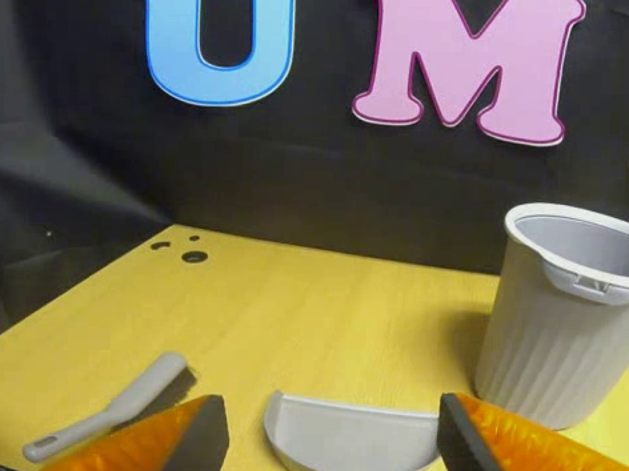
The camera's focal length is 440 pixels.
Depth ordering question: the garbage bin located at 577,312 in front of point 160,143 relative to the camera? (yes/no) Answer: yes
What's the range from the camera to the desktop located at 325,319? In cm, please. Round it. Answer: 58 centimetres
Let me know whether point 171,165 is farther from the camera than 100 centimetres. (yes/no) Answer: no
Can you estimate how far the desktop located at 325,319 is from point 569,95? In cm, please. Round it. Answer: 51 centimetres
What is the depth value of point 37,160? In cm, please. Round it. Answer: 69 centimetres
